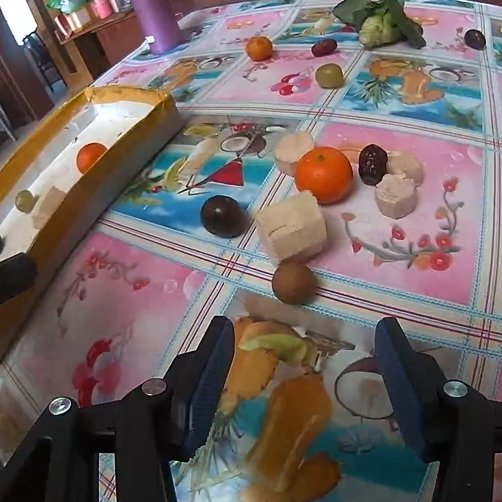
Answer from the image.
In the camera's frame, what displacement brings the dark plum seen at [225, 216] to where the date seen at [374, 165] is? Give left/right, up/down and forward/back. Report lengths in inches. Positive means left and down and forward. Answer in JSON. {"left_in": -3.5, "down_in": -1.3, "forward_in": 0.4}
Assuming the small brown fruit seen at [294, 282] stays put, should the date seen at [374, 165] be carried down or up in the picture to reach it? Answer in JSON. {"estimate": "down"}
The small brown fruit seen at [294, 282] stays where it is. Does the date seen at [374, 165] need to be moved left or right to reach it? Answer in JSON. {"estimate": "left"}
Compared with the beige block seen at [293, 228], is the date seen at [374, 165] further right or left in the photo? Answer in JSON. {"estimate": "right"}
